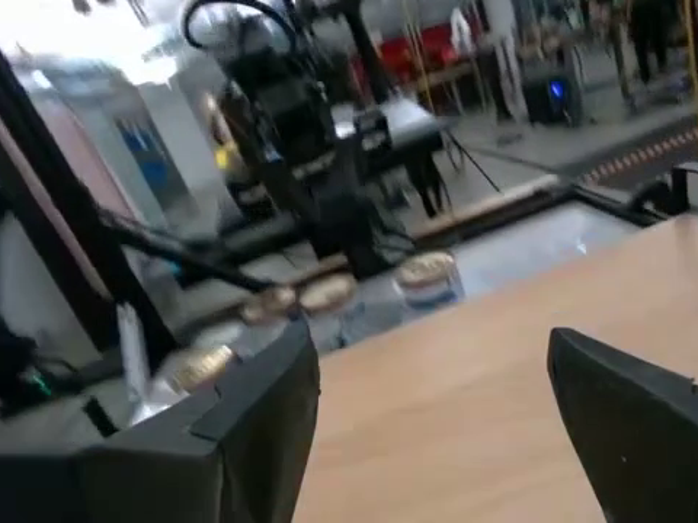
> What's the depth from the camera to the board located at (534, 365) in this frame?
0.22 metres.
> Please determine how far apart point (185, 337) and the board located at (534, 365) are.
0.71 metres.
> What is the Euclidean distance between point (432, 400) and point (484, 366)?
0.03 metres.
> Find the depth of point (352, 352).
0.30 metres.
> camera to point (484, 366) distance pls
0.23 metres.
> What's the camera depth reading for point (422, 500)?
0.18 metres.
